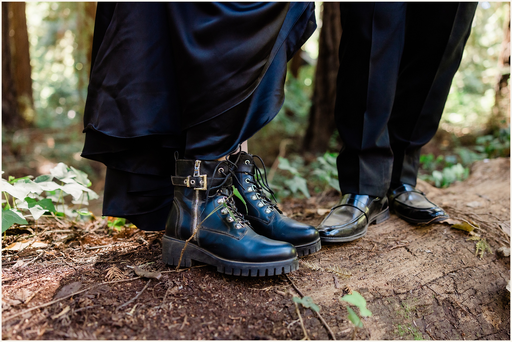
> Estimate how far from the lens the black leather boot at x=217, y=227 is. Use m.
Approximately 0.695 m
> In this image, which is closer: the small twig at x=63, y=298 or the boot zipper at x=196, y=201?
The small twig
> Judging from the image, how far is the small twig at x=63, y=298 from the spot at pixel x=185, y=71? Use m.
Approximately 0.440 m
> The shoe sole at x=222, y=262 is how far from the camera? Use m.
Approximately 0.673 m
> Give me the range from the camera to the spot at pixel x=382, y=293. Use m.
Approximately 0.691 m
